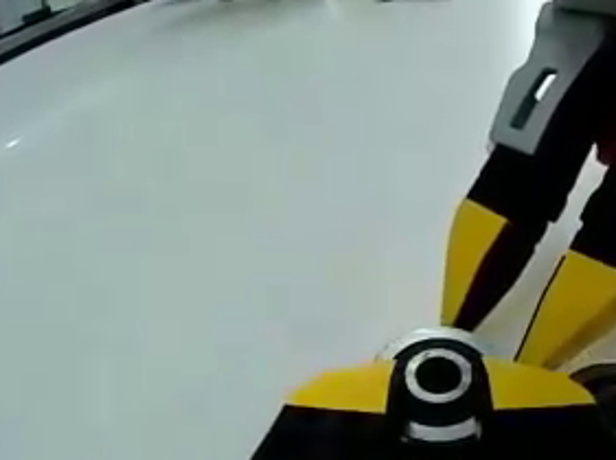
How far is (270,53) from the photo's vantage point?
47.4cm

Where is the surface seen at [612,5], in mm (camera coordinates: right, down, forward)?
(96, -73, 113)

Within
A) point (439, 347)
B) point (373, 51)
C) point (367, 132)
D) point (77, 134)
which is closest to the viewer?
point (439, 347)

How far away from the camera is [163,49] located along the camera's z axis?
1.929 feet

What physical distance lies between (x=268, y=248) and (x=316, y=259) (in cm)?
2.6

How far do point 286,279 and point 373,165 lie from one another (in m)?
0.10

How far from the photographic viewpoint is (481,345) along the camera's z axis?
0.14 metres

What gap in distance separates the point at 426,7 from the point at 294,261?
509 millimetres

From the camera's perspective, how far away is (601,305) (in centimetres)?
10.7

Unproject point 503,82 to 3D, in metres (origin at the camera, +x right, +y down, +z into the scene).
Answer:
(0.151, -0.116, 0.326)

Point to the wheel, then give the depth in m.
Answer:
[437, 375], 0.134 m

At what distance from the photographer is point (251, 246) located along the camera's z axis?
8.65 inches

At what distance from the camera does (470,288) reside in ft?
0.47

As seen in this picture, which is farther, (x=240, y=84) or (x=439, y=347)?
(x=240, y=84)

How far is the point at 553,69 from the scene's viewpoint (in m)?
0.14

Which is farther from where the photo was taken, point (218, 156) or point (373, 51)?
point (373, 51)

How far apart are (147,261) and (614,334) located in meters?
0.21

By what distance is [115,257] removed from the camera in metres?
0.23
